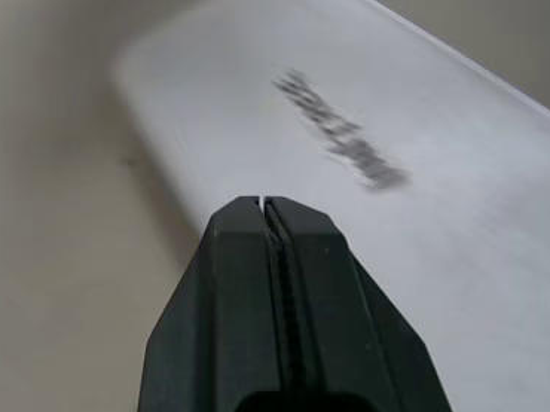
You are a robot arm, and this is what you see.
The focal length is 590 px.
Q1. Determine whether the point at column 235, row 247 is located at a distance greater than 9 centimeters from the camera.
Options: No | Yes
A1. No

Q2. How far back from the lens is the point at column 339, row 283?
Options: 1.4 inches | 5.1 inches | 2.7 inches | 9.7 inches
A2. 2.7 inches

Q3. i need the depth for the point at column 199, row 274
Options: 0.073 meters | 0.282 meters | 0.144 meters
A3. 0.073 meters

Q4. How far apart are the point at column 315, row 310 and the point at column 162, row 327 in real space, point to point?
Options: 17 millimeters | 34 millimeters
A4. 17 millimeters

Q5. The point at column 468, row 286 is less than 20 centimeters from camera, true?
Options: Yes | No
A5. Yes

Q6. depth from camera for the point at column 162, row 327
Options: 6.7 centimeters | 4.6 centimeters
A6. 6.7 centimeters

